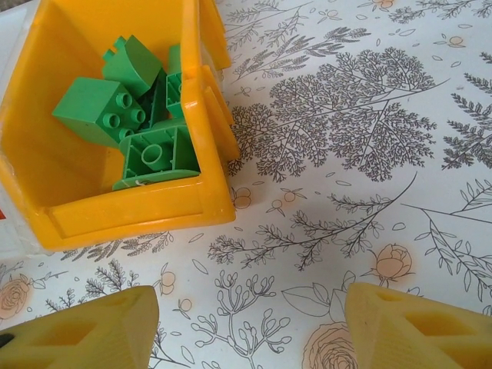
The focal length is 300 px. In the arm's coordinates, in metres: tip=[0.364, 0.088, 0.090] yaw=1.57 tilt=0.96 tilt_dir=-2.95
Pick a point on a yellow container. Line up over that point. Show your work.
Yellow container: at (58, 177)
Going straight down, the gripper lands at: (290, 316)
Gap right in the picture ≈ -0.131 m
Gap up in the picture ≈ 0.082 m
Picture right, in the arm's axes = (cos(yaw), sin(yaw)) = (cos(1.57), sin(1.57)) = (0.001, 1.000)
Picture up, in the arm's axes = (-sin(yaw), cos(yaw)) = (-1.000, 0.001)
Move = gap right * picture right + gap up * picture up = -0.131 * (0.001, 1.000) + 0.082 * (-1.000, 0.001) = (-0.082, -0.131) m
Goal = tip + move = (0.364, 0.088) + (-0.082, -0.131) = (0.282, -0.043) m
Distance to move = sqrt((-0.082)^2 + (-0.131)^2) = 0.155 m
Already lined up (within 0.02 m)? 0.155 >= 0.02, so no
